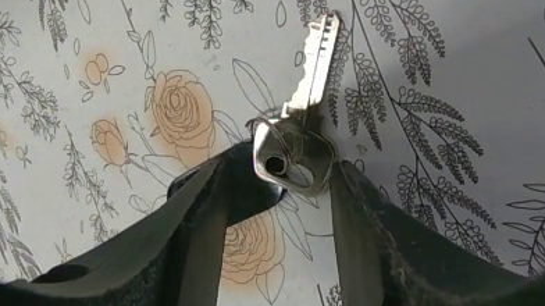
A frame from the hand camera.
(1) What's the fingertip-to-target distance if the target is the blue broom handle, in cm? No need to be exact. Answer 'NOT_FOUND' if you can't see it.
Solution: NOT_FOUND
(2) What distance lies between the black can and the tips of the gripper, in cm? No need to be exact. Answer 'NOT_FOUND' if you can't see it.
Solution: NOT_FOUND
